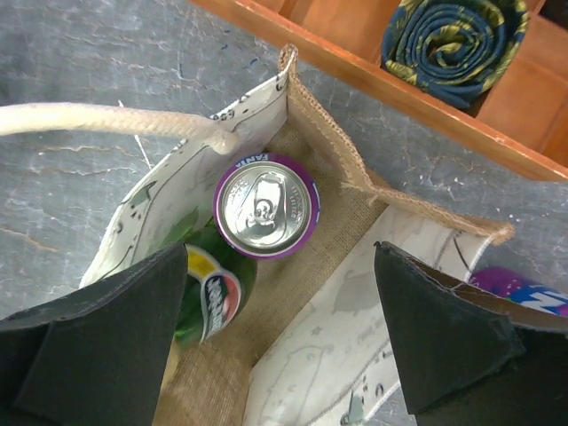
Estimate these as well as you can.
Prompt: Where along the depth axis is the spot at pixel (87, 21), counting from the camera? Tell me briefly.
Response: 29.6 cm.

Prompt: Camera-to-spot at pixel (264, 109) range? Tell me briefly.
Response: Depth: 17.3 cm.

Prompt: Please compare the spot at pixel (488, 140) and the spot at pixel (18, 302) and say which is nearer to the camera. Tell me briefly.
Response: That would be the spot at pixel (488, 140).

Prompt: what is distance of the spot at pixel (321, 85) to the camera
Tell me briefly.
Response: It's 29.9 cm away.

